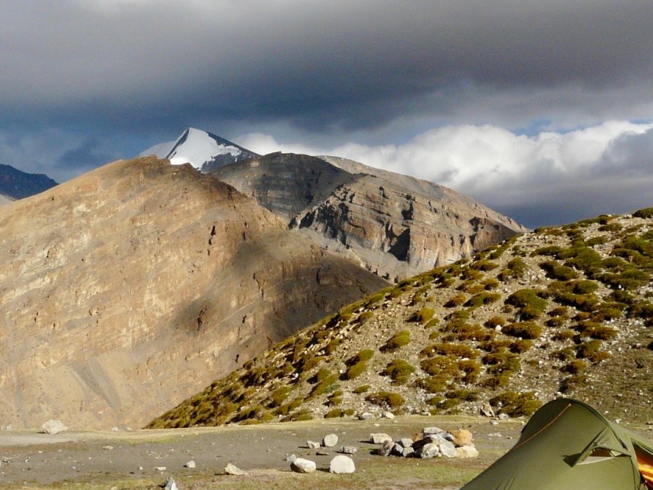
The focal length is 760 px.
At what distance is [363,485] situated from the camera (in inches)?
865

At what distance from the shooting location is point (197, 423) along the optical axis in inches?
2416

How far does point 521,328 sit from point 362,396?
39.2 feet

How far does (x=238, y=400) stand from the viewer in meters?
60.5

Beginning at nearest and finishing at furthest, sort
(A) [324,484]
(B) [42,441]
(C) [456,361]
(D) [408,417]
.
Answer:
1. (A) [324,484]
2. (B) [42,441]
3. (D) [408,417]
4. (C) [456,361]

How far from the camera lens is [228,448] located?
3066 cm

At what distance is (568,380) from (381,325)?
52.8ft

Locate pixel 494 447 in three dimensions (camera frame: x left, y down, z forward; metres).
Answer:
(-6.35, 7.72, 30.52)

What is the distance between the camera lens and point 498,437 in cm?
3323

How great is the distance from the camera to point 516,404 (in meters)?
44.7

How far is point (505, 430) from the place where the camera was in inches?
1409

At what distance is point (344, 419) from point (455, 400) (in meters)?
8.10

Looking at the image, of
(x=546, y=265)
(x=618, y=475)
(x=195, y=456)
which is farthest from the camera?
(x=546, y=265)

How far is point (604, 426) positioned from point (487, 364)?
36.4m

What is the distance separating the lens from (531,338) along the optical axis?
51.5 metres

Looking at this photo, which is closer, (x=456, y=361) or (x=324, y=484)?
(x=324, y=484)

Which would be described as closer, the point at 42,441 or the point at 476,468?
the point at 476,468

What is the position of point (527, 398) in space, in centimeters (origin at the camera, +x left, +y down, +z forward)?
(-1135, 869, 4528)

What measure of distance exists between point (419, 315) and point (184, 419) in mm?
23320

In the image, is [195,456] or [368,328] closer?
[195,456]

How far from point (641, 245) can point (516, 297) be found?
36.9 feet

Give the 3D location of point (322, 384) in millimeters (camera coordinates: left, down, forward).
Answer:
(369, 9337, 52142)

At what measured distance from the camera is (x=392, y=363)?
52.3m
